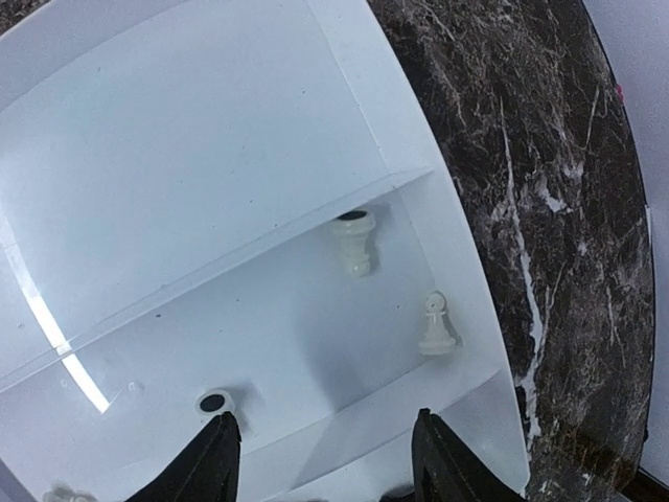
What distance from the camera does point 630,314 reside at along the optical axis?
18.7 centimetres

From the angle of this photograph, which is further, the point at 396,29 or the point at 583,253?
the point at 583,253

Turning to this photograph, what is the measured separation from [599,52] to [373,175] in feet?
0.607

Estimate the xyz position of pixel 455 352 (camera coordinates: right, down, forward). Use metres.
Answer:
(0.054, 0.042, 0.139)

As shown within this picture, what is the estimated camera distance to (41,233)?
0.108 m

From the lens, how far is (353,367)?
0.462 feet

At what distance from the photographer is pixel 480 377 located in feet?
0.404

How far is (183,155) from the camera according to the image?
117 mm

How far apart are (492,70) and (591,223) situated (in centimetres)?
10.3

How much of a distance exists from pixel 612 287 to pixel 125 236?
26.3 centimetres

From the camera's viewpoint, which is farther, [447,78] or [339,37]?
[447,78]

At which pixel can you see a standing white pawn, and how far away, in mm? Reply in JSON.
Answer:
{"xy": [438, 325], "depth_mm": 140}

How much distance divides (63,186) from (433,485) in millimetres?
156

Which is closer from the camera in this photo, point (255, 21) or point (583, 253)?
point (255, 21)

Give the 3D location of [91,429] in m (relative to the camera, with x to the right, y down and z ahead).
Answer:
(-0.102, 0.077, 0.120)

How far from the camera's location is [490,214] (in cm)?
14.9

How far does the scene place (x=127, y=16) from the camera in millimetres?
105

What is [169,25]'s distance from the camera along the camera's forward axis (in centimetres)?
10.9
